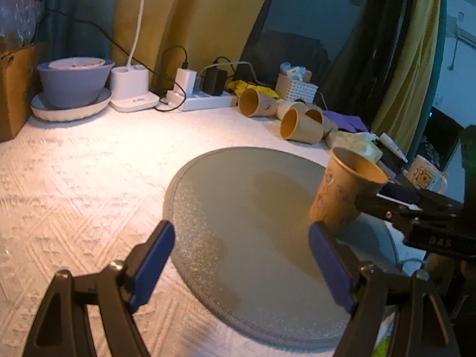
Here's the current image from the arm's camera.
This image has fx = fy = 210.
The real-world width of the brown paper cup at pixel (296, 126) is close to 2.3 in.
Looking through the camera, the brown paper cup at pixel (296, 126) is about 15.8 in away.
